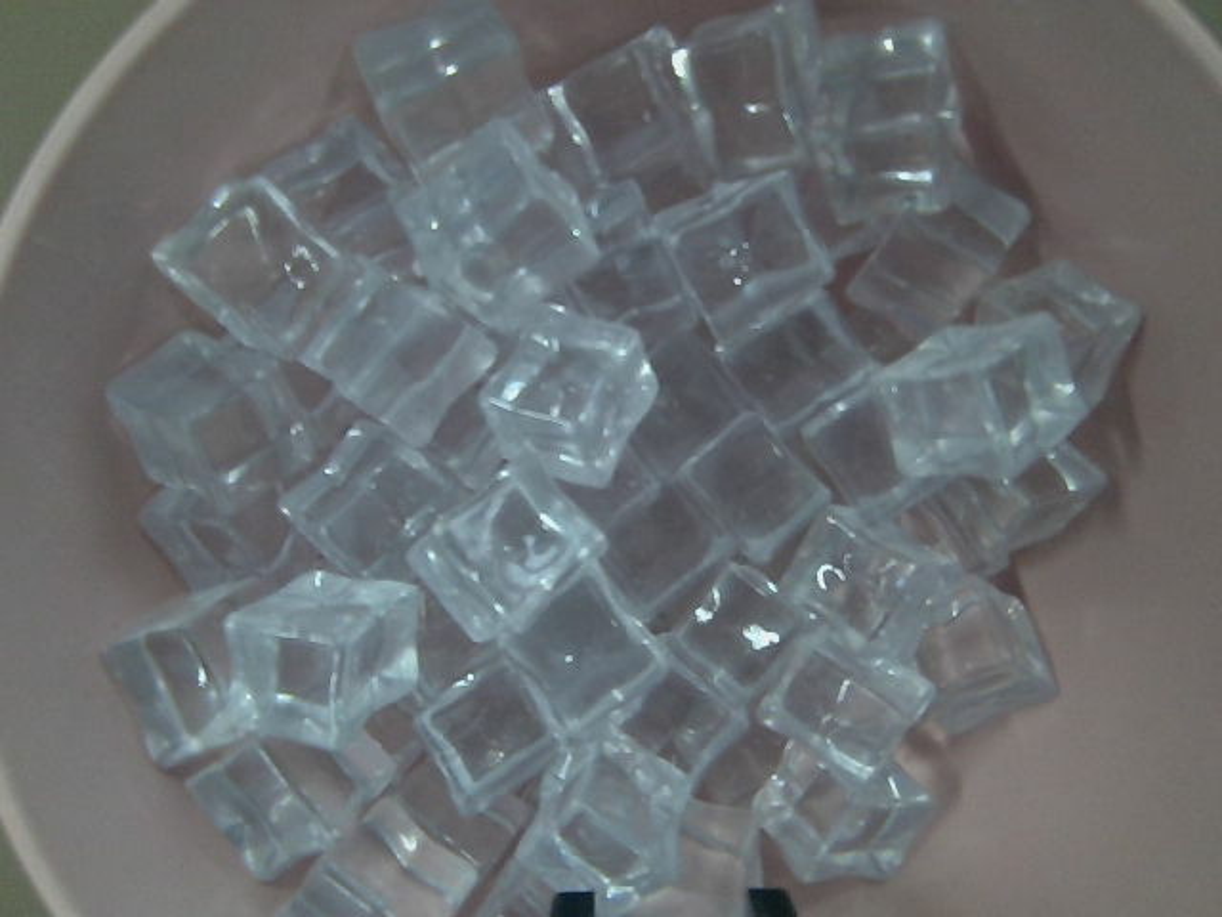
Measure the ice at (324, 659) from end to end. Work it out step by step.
Physical size ≈ 2.9 cm
Edges: (232, 657), (415, 662)
Size in pixels = √((415 − 232)² + (662 − 657)²) = 183 px
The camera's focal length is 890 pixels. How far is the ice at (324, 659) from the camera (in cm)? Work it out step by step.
Depth = focal length × physical size / size in pixels = 890 × 2.9 / 183 = 14.1 cm
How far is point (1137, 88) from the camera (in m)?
0.127
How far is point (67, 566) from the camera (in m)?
0.136
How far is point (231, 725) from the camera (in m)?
0.142
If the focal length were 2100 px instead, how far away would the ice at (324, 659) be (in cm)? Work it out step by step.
Depth = focal length × physical size / size in pixels = 2100 × 2.9 / 183 = 33.3 cm
